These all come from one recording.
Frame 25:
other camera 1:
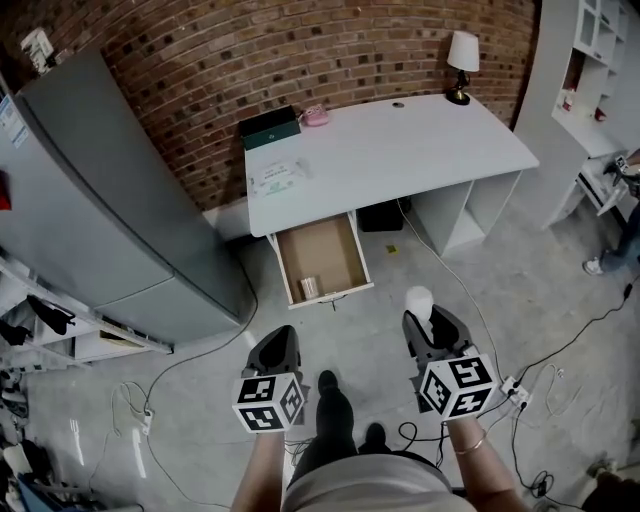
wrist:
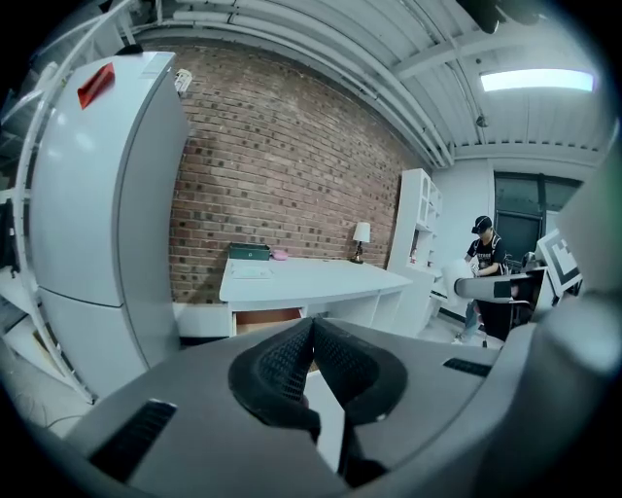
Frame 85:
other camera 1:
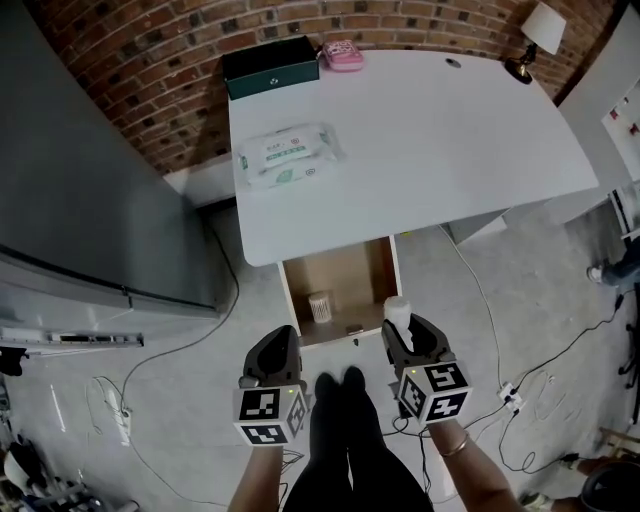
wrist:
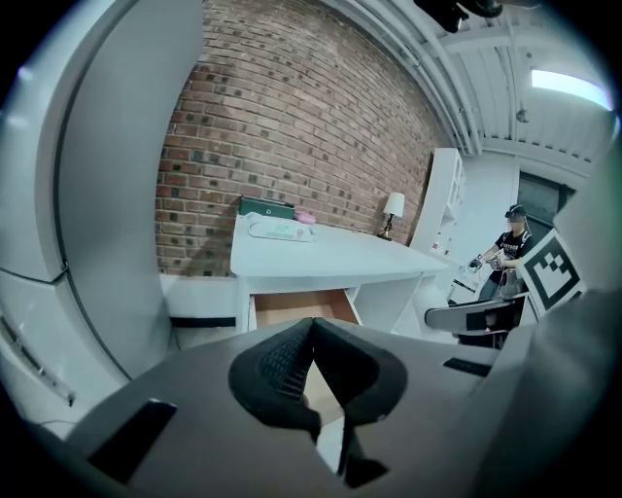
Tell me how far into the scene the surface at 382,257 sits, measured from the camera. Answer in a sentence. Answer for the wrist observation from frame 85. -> The distance from the camera to the surface at 382,257 comes out to 49.8cm.
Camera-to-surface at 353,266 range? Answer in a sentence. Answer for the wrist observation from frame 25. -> From where the picture was taken, the surface at 353,266 is about 124.8cm away.
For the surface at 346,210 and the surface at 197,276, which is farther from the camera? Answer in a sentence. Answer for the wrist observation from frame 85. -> Comparing the surface at 197,276 and the surface at 346,210, the more distant object is the surface at 346,210.
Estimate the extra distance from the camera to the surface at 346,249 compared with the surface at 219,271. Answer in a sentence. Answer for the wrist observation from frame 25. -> Relative to the surface at 219,271, the surface at 346,249 is further back by 54.1cm.
